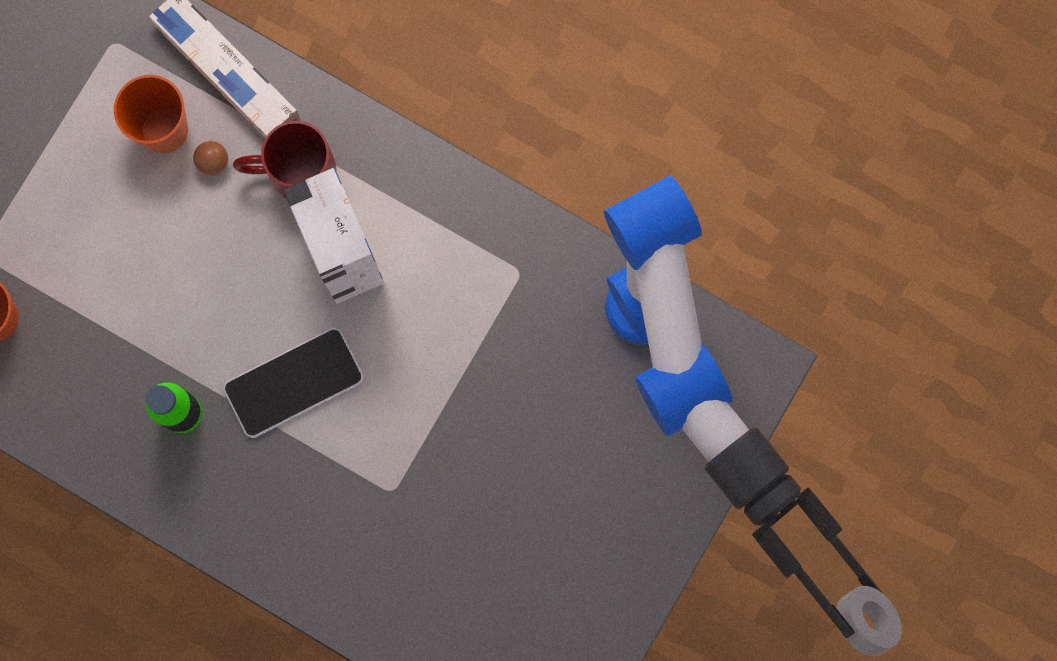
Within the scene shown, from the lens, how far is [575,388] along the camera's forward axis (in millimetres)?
2225

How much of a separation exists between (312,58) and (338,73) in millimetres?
46

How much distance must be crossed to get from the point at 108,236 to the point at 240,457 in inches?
11.73

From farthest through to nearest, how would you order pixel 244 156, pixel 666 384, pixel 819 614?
pixel 819 614, pixel 244 156, pixel 666 384

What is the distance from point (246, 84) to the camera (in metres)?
2.238

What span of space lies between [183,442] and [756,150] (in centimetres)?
108.7

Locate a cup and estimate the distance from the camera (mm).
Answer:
[152, 113], 2269 mm

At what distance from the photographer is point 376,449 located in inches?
87.18

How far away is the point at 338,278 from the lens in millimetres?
2113

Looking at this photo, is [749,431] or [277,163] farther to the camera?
[277,163]

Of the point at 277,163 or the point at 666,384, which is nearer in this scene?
the point at 666,384

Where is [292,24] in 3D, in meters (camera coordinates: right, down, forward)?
(-0.354, -0.460, 2.950)

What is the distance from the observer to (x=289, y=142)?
2.254 meters

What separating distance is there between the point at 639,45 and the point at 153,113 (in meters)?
0.922

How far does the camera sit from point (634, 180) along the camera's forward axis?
2.914 metres

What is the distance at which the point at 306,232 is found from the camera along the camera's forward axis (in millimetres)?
2070

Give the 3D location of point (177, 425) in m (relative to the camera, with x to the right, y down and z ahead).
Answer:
(-0.383, 0.103, 2.146)

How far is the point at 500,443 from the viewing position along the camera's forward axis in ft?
7.270
